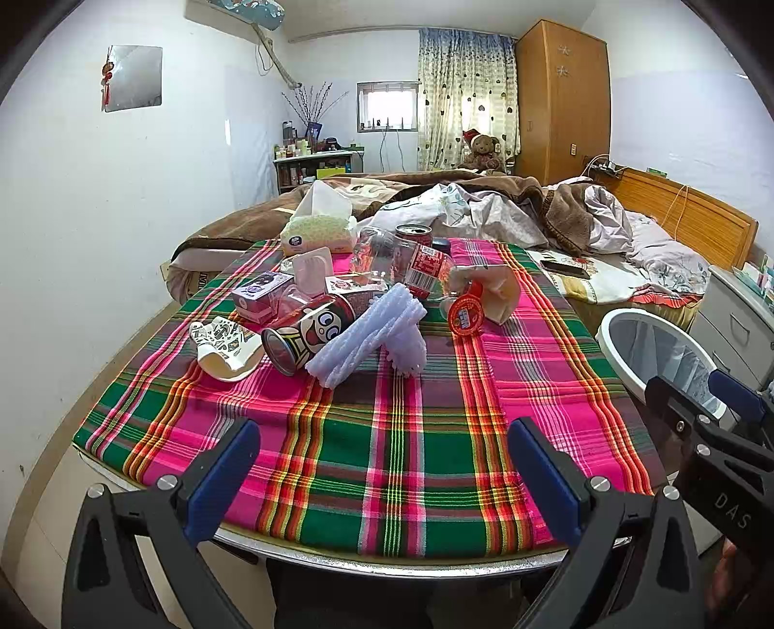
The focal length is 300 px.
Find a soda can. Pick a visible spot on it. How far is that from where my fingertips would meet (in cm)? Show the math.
Where the fingertips would meet: at (382, 410), depth ≈ 13.1 cm
Soda can: at (413, 235), depth ≈ 35.5 cm
Forward = object depth - fingertip depth = 35.5 - 13.1 = 22.4 cm
Right of the fingertips ≈ 3.8 cm
Down from the fingertips ≈ -15.6 cm
Straight-line distance = √(forward² + right² + down²) = √(22.4² + 3.8² + (-15.6)²) = 27.6 cm
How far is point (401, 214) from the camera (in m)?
0.741
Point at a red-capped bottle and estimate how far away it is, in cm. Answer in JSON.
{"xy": [464, 315], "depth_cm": 31.1}
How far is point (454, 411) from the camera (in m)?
0.234
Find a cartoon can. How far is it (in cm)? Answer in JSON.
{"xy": [309, 334], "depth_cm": 26.1}
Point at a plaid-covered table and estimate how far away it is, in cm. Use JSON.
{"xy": [387, 436], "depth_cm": 21.3}
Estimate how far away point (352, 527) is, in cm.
15.3
